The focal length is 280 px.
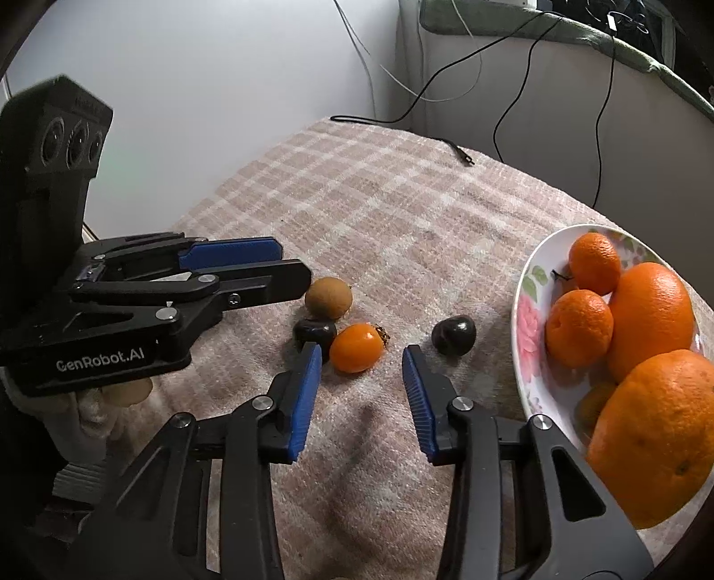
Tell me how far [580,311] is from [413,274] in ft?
0.351

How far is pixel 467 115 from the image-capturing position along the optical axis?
0.439 metres

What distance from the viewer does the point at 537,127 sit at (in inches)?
13.98

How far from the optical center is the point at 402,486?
104mm

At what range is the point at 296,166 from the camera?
0.922 ft

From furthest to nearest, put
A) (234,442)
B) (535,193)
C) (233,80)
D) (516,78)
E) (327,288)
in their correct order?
(516,78), (233,80), (535,193), (327,288), (234,442)

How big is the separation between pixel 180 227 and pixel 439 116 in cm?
51.9

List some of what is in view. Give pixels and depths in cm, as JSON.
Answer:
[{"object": "small orange persimmon", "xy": [357, 347], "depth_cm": 13.5}, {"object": "dark plum", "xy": [314, 333], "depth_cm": 14.7}, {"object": "brown kiwi", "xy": [329, 297], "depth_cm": 15.7}, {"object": "flowered white plate", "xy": [527, 330], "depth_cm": 11.4}]

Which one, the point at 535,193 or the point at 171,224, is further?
the point at 171,224

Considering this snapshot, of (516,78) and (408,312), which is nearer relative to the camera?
(408,312)

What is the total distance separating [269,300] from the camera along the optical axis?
0.367 feet

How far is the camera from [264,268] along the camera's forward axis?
0.367 feet

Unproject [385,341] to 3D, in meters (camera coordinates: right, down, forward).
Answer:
(0.015, 0.033, 0.150)

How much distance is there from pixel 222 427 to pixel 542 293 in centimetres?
16.0

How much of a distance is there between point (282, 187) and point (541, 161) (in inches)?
18.20

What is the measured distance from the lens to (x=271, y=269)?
114 mm

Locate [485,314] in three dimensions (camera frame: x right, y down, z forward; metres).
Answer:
(0.076, 0.020, 0.152)

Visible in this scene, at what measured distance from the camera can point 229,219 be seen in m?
0.243
